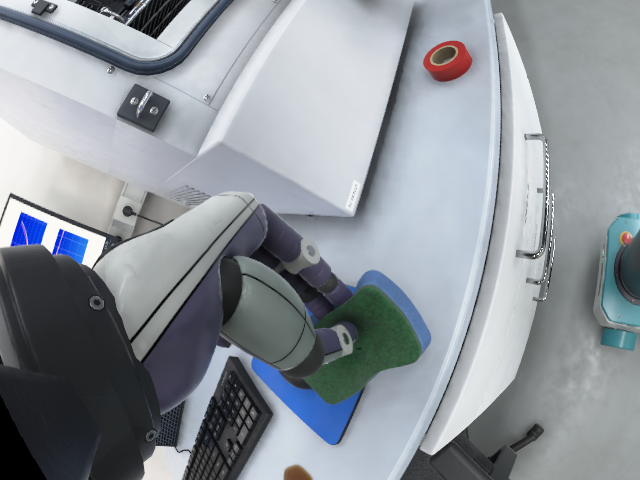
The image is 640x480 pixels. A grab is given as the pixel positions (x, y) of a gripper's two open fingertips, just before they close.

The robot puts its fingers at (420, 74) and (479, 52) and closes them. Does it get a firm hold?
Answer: Yes

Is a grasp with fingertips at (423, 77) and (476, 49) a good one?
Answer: Yes

